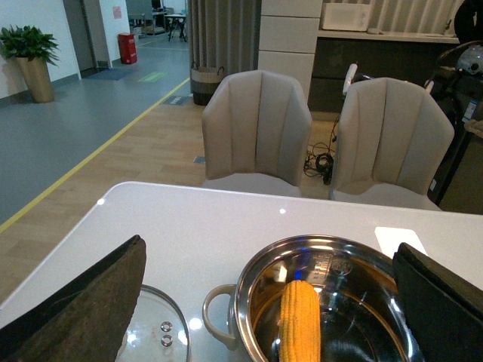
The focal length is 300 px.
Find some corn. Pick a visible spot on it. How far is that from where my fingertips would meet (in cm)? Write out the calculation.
Where the fingertips would meet: pixel (267, 248), depth ≈ 10.2 cm
Corn: pixel (299, 320), depth ≈ 35.4 cm
Forward = object depth - fingertip depth = 35.4 - 10.2 = 25.2 cm
Right of the fingertips ≈ 6.1 cm
Down from the fingertips ≈ 13.9 cm
Straight-line distance = √(forward² + right² + down²) = √(25.2² + 6.1² + 13.9²) = 29.4 cm
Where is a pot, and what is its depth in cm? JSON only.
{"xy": [243, 305], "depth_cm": 34.4}
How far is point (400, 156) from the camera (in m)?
1.317
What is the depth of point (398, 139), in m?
1.285
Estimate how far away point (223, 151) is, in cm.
141.6
